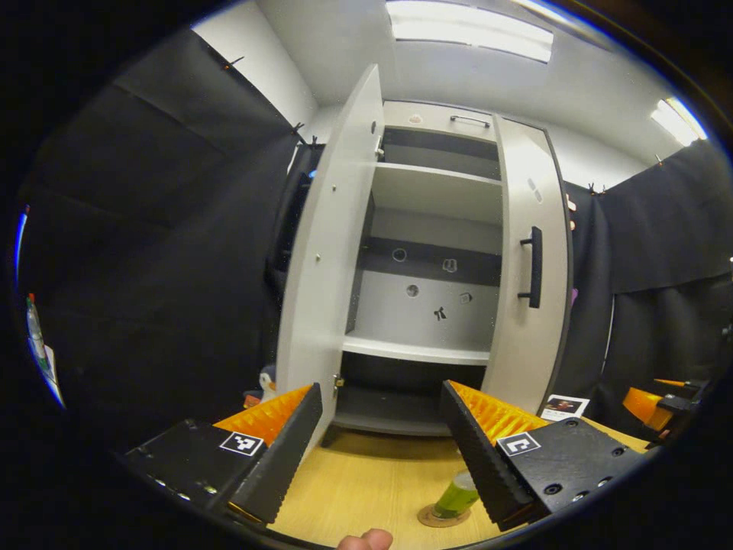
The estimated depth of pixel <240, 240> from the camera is 947 millimeters.
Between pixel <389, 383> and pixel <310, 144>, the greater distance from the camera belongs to pixel <310, 144>.
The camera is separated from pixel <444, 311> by 695 millimeters.
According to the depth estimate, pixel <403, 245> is 717 millimeters from the camera.
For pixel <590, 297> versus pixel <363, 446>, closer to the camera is pixel <363, 446>.
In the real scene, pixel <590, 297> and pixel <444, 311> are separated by 898 millimeters, point to point.
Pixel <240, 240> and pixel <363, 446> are 955 millimeters apart.
